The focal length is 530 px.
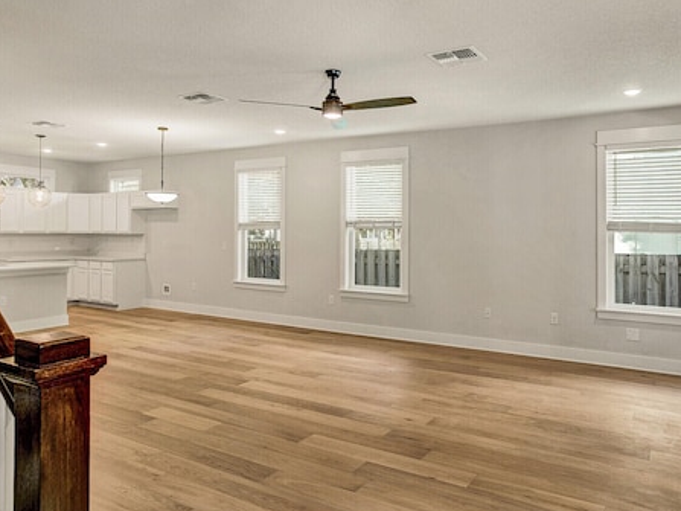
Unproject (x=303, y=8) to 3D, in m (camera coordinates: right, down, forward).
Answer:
(-0.21, -1.44, 3.12)

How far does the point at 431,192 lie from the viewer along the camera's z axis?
657cm

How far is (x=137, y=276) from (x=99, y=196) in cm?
164

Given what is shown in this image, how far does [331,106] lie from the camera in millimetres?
4021

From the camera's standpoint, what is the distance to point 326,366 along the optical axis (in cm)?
548

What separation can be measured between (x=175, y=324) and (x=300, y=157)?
9.90ft

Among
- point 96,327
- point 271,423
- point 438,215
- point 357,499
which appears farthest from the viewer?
point 96,327

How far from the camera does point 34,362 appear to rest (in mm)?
1160

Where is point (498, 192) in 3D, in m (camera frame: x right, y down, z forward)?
(1.85, -0.73, 6.09)

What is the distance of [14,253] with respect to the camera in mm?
9669

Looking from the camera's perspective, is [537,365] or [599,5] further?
[537,365]

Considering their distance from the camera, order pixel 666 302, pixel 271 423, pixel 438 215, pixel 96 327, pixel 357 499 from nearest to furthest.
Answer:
1. pixel 357 499
2. pixel 271 423
3. pixel 666 302
4. pixel 438 215
5. pixel 96 327

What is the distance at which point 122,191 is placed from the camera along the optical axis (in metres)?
9.86

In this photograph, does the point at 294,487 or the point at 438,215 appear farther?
the point at 438,215

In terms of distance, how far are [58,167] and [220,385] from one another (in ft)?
23.6

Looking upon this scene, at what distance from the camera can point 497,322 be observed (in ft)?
20.1

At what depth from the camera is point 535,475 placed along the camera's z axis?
2.99 m

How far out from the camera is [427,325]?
6656 millimetres

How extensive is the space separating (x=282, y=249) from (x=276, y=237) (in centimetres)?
28

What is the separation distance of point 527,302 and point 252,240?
4.40 meters

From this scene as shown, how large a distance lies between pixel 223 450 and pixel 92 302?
734cm

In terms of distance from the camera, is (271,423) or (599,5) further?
(271,423)

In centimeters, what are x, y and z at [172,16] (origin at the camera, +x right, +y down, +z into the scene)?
(-101, -145, 330)
